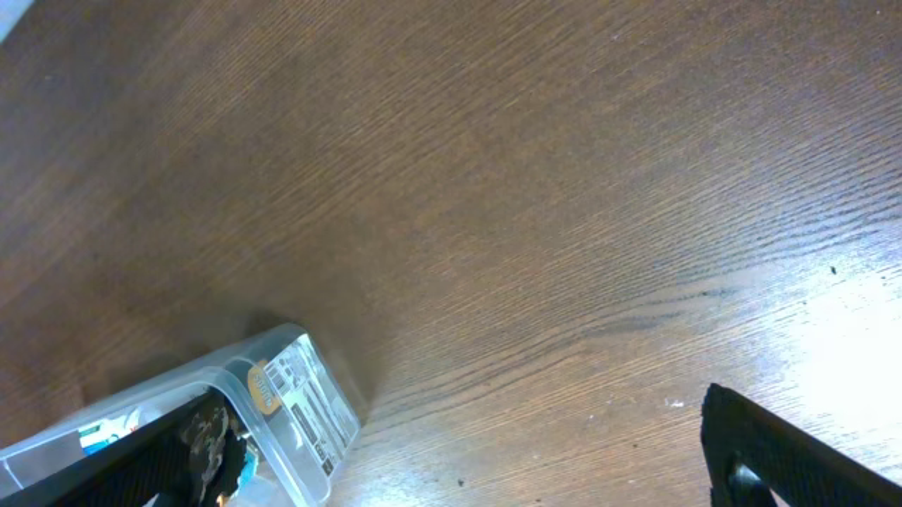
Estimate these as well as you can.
[request] How far the fingers are from the container at column 271, row 373?
[reply] approximately 9.2 in
